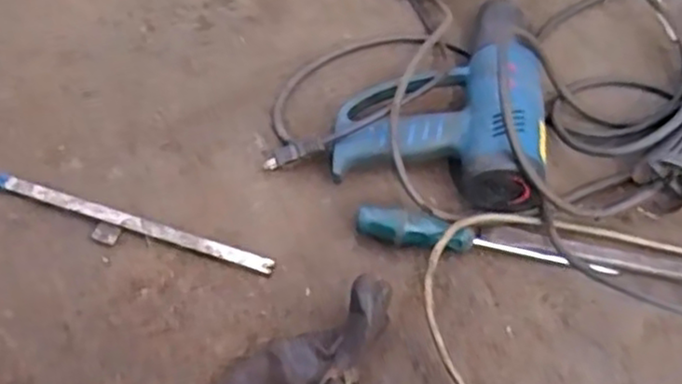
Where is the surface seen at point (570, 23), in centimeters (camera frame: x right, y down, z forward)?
(25.1, -18.4, 76.1)

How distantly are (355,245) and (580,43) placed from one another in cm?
35.5

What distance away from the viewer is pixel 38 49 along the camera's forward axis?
713mm

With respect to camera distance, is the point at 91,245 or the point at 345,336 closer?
the point at 345,336

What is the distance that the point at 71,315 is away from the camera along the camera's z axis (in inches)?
22.25

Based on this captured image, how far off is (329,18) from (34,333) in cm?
41.5

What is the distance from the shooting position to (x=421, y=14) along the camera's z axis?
75.4 cm

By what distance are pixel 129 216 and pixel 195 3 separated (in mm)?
272

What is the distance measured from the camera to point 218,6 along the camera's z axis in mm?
758

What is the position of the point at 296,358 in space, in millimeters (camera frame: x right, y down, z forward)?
(-32, 123, 528)

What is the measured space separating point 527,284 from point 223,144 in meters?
0.299

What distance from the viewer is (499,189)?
0.597 m

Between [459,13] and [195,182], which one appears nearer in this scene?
[195,182]

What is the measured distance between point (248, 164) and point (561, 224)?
0.283 m

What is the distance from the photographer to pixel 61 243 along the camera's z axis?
600 millimetres

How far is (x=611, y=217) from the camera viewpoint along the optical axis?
614 mm

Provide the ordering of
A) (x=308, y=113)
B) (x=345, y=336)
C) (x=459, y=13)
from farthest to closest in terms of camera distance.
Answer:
(x=459, y=13), (x=308, y=113), (x=345, y=336)

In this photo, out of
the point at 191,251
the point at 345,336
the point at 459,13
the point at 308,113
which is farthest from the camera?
the point at 459,13

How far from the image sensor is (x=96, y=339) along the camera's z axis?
557mm

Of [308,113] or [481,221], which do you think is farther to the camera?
[308,113]

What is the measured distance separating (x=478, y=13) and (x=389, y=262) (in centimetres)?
27.9

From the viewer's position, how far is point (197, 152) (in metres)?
0.653

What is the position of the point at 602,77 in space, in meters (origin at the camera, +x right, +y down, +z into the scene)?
(0.270, -0.118, 0.721)
